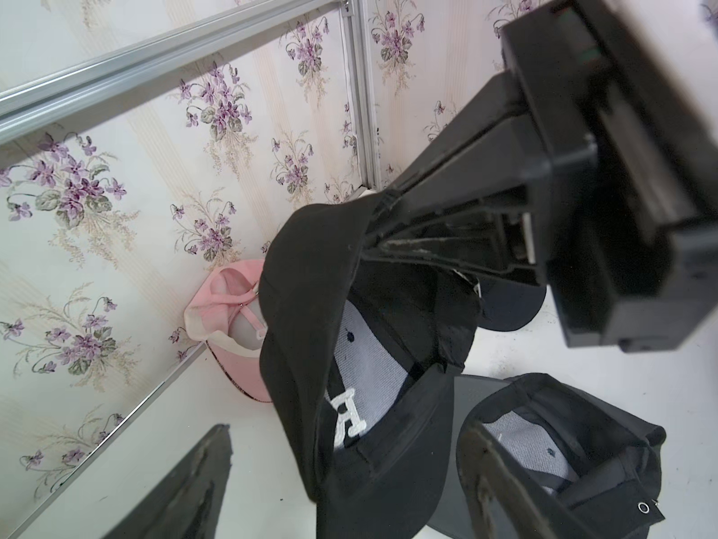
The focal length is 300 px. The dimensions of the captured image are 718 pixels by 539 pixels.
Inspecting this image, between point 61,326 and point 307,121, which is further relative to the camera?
point 307,121

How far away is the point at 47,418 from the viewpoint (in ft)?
1.31

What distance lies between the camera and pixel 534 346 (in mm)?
463

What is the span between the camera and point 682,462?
14.01 inches

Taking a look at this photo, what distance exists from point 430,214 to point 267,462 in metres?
0.41

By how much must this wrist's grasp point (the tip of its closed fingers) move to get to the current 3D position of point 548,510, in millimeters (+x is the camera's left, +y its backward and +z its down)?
(-42, 32, -3)

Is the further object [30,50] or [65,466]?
[65,466]

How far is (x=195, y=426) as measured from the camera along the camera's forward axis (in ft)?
1.45

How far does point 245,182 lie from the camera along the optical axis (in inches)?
21.86

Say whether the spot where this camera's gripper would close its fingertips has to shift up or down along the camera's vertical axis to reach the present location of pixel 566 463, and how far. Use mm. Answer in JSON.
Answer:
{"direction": "down", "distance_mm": 156}

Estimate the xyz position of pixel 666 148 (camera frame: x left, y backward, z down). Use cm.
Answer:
(-7.0, -7.1, -2.6)

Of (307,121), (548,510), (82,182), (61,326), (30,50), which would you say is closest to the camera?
(548,510)

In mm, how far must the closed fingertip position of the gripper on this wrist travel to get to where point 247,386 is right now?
381

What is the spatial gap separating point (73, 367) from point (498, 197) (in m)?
0.57

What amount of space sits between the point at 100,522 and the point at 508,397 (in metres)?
0.55

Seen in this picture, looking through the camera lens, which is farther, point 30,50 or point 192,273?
point 192,273

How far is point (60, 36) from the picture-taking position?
1.003 feet

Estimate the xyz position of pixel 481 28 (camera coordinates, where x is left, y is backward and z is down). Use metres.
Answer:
(-0.207, -0.518, -0.384)

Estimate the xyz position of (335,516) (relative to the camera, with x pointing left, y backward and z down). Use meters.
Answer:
(0.014, -0.174, 0.132)

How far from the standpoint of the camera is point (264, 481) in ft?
1.27

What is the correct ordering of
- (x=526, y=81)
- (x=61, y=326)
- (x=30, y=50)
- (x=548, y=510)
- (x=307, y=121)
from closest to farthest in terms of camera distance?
(x=548, y=510), (x=526, y=81), (x=30, y=50), (x=61, y=326), (x=307, y=121)

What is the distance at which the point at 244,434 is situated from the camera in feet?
1.41

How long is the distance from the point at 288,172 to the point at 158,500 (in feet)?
2.05

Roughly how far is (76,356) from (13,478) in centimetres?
16.0

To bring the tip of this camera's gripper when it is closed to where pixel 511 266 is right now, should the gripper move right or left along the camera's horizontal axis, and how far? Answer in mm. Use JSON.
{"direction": "right", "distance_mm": 61}

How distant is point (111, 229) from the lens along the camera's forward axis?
403 mm

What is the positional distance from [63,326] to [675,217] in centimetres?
57.1
